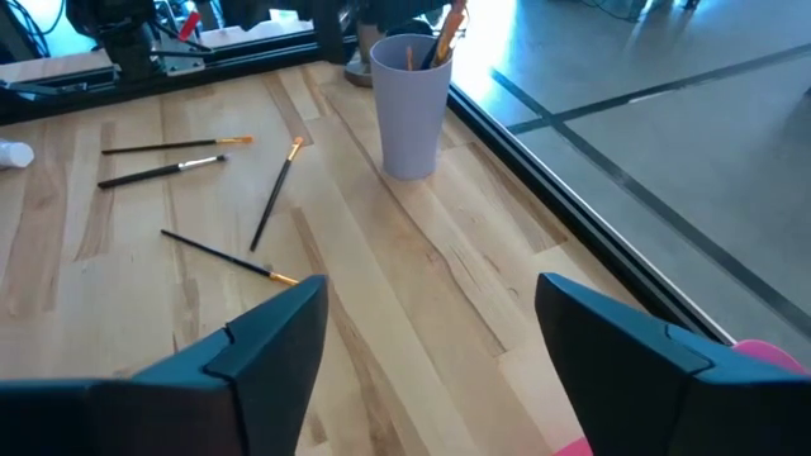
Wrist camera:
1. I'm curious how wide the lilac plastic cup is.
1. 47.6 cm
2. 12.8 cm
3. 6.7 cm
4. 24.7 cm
3. 6.7 cm
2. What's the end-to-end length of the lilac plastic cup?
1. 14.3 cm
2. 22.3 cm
1. 14.3 cm
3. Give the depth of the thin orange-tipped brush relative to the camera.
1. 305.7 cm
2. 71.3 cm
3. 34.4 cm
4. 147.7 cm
3. 34.4 cm
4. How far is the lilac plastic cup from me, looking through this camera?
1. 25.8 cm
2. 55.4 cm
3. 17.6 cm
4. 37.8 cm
4. 37.8 cm
